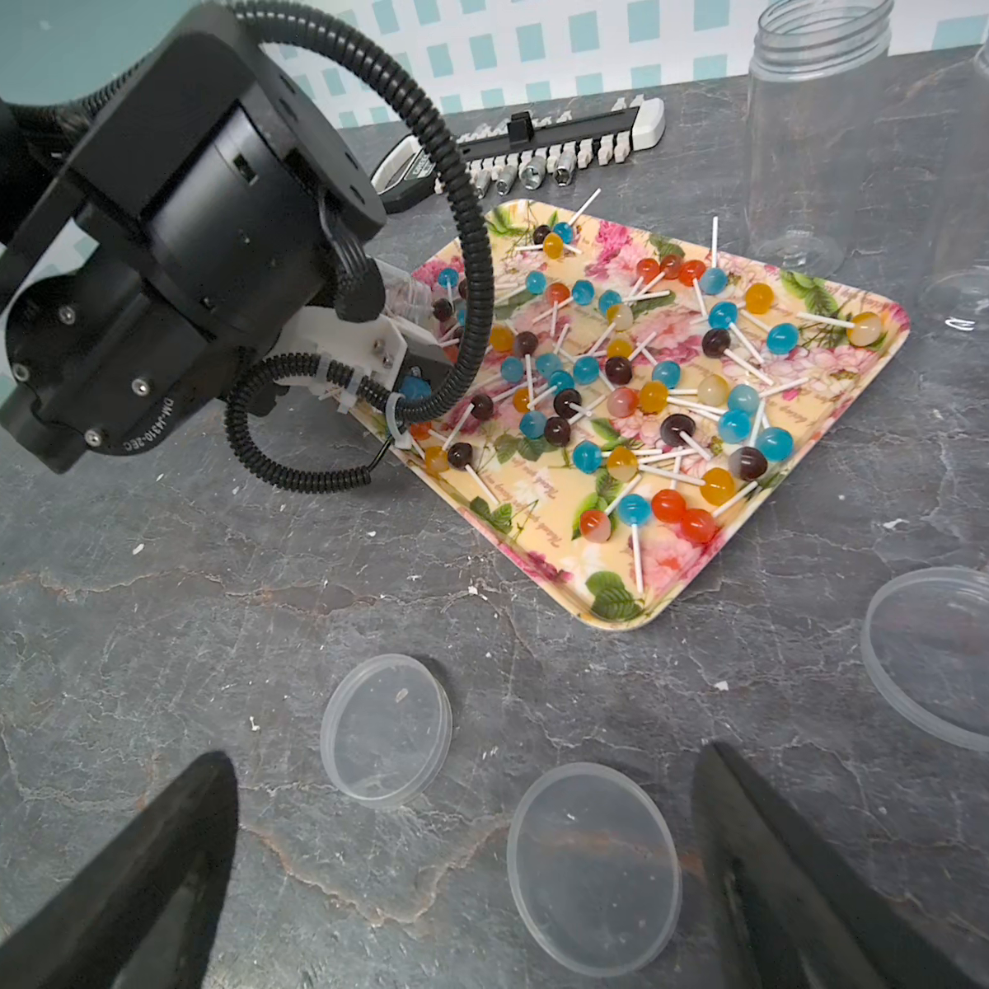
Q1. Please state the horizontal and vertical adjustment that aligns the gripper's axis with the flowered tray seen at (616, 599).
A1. 66 mm to the right, then 61 mm down

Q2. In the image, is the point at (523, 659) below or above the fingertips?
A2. above

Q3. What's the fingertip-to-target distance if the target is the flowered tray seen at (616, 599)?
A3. 158 mm

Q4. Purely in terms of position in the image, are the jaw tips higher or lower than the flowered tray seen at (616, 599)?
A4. lower

